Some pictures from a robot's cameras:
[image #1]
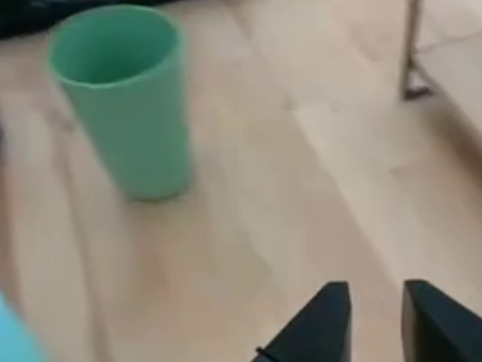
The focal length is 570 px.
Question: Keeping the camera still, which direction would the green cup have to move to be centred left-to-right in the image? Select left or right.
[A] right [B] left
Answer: A

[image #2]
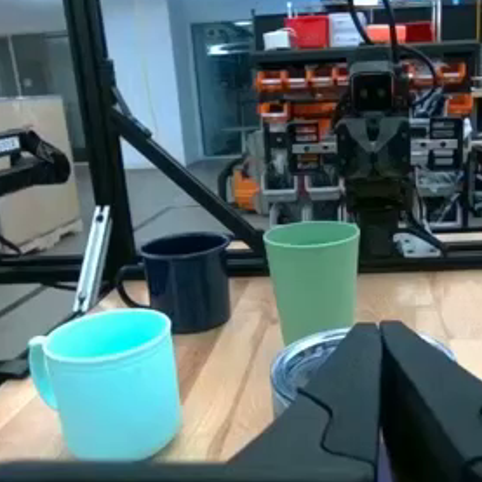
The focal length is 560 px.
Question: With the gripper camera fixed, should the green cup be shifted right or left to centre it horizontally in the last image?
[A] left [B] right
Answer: A

